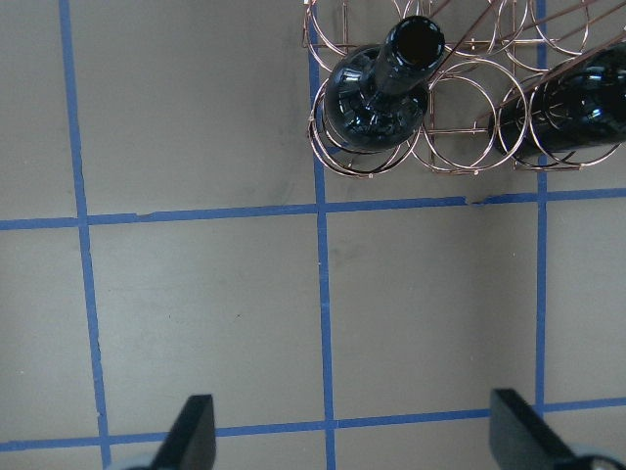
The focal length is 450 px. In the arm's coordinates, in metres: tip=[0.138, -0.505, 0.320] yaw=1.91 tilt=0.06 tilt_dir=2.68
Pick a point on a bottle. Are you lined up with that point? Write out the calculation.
Bottle: at (377, 93)
Spot straight below the gripper: (315, 274)
Error right in the picture ≈ 0.031 m
Error up in the picture ≈ 0.137 m
Picture right, in the arm's axes = (cos(yaw), sin(yaw)) = (cos(1.91), sin(1.91)) = (-0.333, 0.943)
Picture up, in the arm's axes = (-sin(yaw), cos(yaw)) = (-0.943, -0.333)
Move = error right · picture right + error up · picture up = 0.031 · (-0.333, 0.943) + 0.137 · (-0.943, -0.333) = (-0.140, -0.016) m
New position = tip + move = (0.138, -0.505) + (-0.140, -0.016) = (-0.002, -0.521) m
Length of the move = √((-0.140)² + (-0.016)²) = 0.141 m
Lined up (within 0.02 m)? 0.141 ≥ 0.02, so no
